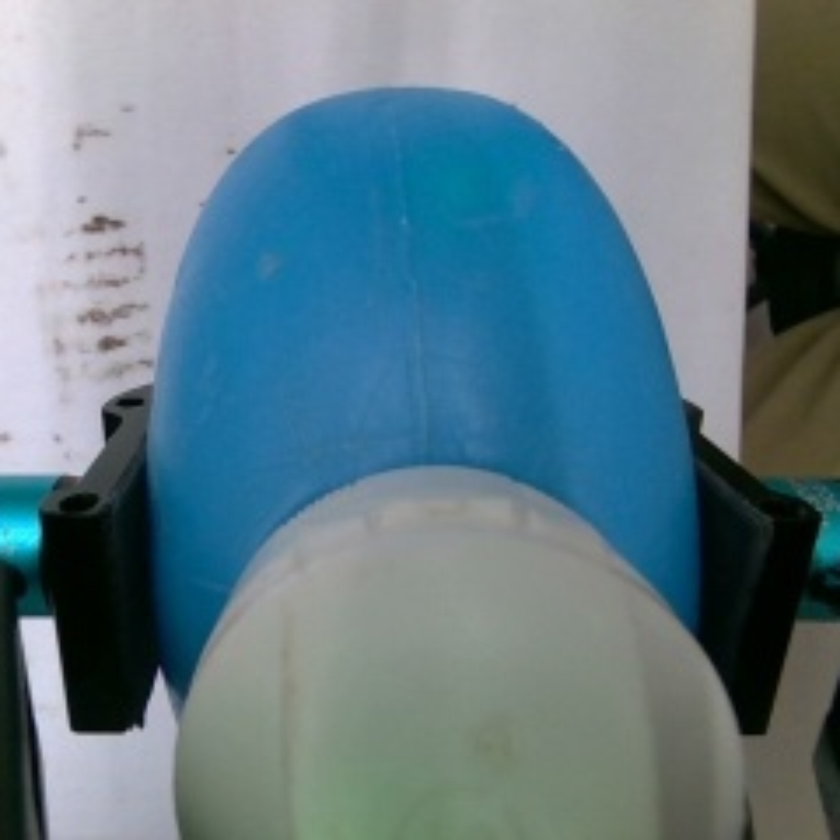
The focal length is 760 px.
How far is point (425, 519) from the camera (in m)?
0.067
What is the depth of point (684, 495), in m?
0.086
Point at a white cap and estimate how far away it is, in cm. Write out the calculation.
Location: (456, 687)
Edge pixels: (208, 654), (701, 654)
Apparent size = 701 - 208 = 493 px
True size ≈ 4.0 cm
Distance = focal length * true size / apparent size = 760 * 4.0 / 493 = 6.2 cm
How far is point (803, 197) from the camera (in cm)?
43.0
